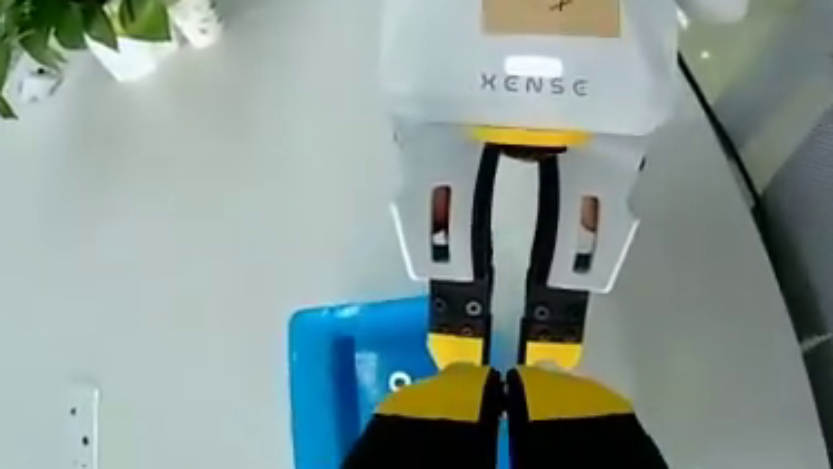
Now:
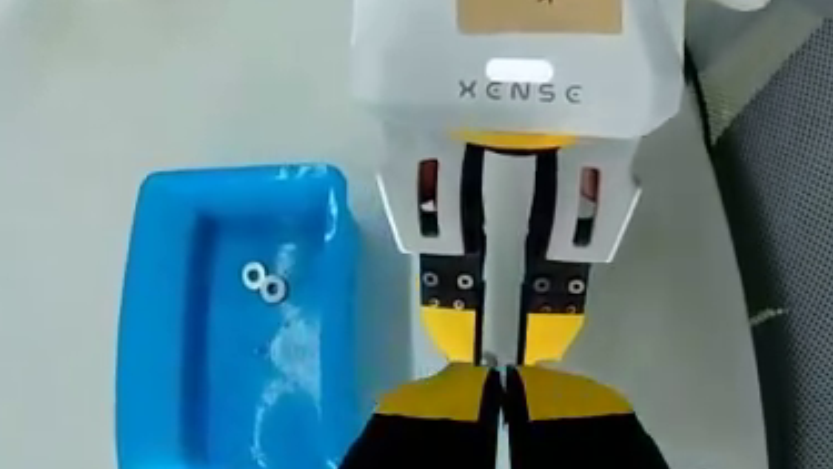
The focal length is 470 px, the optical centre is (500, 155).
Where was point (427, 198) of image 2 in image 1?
moved
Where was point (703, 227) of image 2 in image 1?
[758, 288]
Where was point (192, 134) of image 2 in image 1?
[306, 262]
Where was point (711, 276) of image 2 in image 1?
[769, 326]
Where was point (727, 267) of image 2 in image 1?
[781, 316]
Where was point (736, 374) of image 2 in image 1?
[796, 399]
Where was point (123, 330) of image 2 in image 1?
[298, 451]
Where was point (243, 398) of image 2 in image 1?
out of view
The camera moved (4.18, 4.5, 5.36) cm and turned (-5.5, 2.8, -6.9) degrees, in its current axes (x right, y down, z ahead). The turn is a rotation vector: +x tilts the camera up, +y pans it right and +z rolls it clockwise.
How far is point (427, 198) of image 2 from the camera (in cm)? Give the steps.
In image 1: it moved, so can't triangulate
Depth by eye ~ 15.2 cm
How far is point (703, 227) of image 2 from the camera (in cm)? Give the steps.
In image 1: (758, 288)
Lens distortion: too large to triangulate
Depth by eye ~ 25.5 cm
